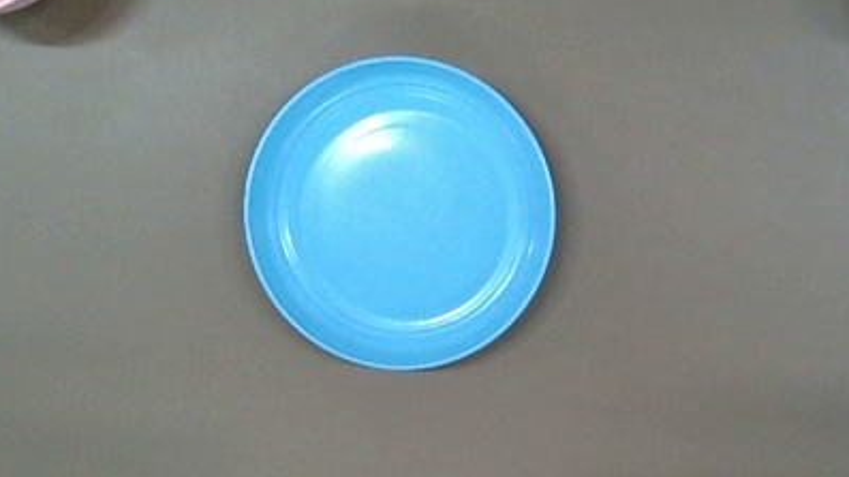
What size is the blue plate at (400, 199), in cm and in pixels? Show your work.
Real size ≈ 20.0 cm
Edge pixels: (399, 58), (399, 368)
Size in the image = 368 - 58 = 310 px
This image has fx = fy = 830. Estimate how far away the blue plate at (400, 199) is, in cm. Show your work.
Distance = focal length * real size / size in the image = 830 * 20.0 / 310 = 53.5 cm
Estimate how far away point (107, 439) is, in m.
0.578
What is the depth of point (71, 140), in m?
0.550
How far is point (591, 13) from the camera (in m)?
0.530
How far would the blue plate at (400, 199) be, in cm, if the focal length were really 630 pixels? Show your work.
Distance = focal length * real size / size in the image = 630 * 20.0 / 310 = 40.6 cm
